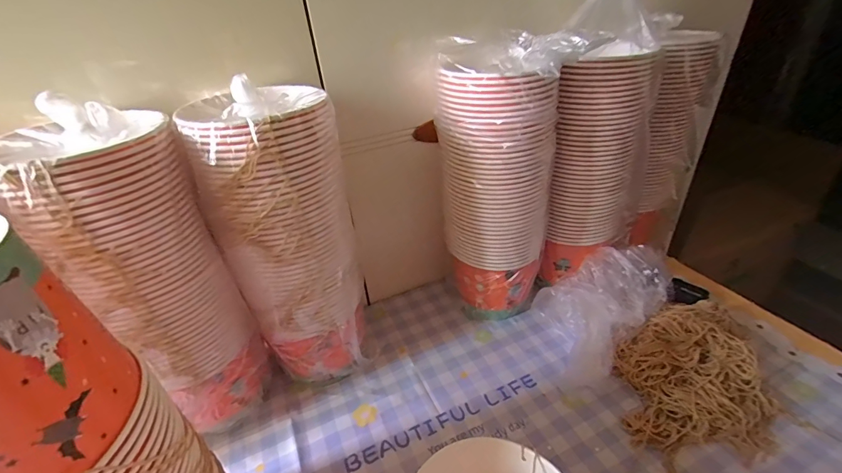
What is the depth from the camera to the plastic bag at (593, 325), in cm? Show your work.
Edge pixels: (650, 248), (565, 386)
Actual span across the line of sight ~ 27.5 cm
Apparent span = sqrt((650 - 565)**2 + (386 - 248)**2) = 162 px
Focal length ~ 390 px
Distance = focal length * actual span / apparent span = 390 * 27.5 / 162 = 66.2 cm
